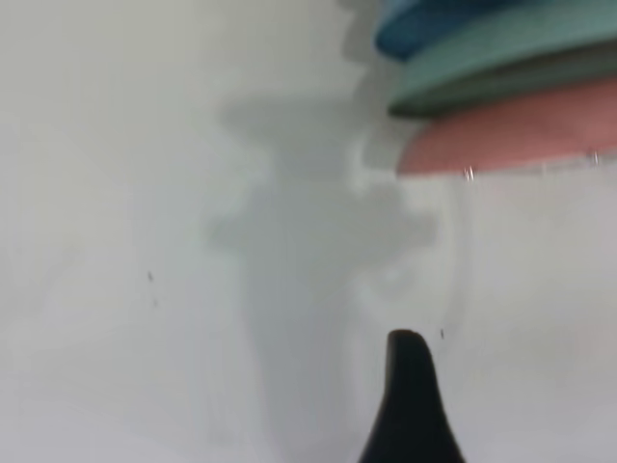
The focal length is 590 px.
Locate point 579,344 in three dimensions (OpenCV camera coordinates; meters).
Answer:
(0.190, 0.076, 0.428)

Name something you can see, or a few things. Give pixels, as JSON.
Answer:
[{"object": "teal-green plate", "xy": [501, 49]}]

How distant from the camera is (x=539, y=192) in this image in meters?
0.41

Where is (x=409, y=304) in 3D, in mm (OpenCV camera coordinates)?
(69, 48, 430)

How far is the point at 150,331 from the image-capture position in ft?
1.45

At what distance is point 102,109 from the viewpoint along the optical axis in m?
0.42

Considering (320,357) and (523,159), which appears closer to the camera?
(523,159)

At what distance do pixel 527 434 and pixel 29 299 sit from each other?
381 mm

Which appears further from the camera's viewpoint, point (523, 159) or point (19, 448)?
point (19, 448)

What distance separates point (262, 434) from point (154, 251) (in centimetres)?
16.0

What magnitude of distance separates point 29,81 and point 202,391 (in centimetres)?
25.5

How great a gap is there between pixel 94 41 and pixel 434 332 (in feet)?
1.04

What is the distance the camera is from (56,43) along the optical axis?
41.6 centimetres

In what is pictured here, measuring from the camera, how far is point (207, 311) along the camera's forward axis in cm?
43.7

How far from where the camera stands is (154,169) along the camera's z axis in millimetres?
425

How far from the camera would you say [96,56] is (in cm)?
41.6

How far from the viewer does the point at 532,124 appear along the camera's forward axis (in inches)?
10.54
